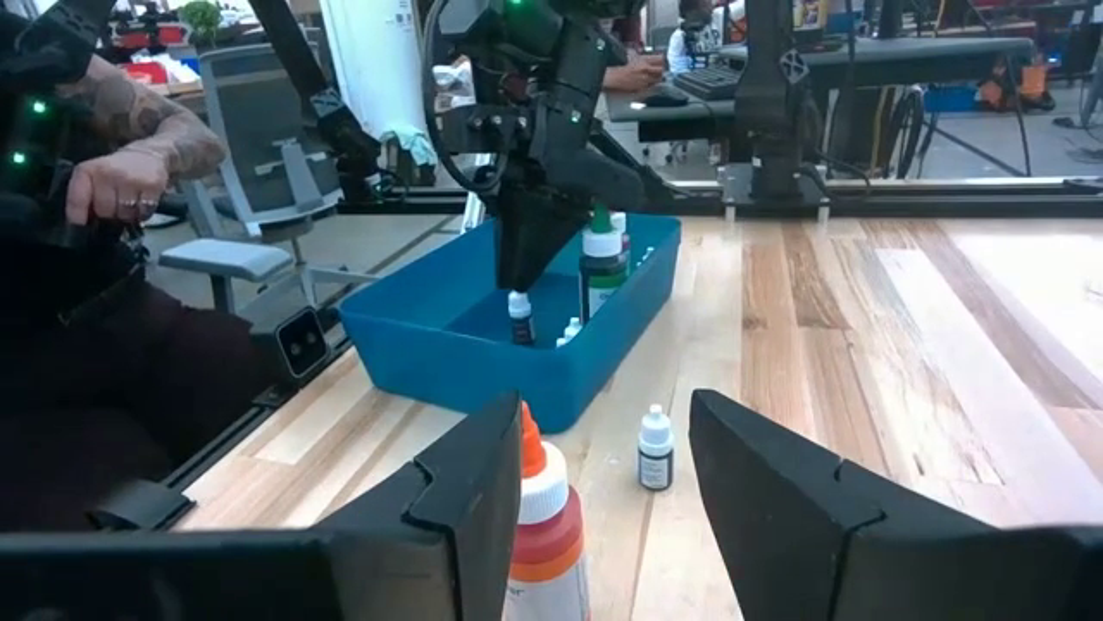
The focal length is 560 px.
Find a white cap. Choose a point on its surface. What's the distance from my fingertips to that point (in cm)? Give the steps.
Where the fingertips would meet: pixel (605, 408), depth ≈ 10.9 cm
White cap: pixel (657, 439), depth ≈ 29.6 cm
Ahead = object depth - fingertip depth = 29.6 - 10.9 = 18.7 cm
Right of the fingertips ≈ 4.6 cm
Down from the fingertips ≈ 4.8 cm
Straight-line distance = √(ahead² + right² + down²) = √(18.7² + 4.6² + 4.8²) = 19.8 cm
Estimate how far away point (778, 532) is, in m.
0.073
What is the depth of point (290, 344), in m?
0.415
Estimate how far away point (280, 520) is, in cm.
31.0
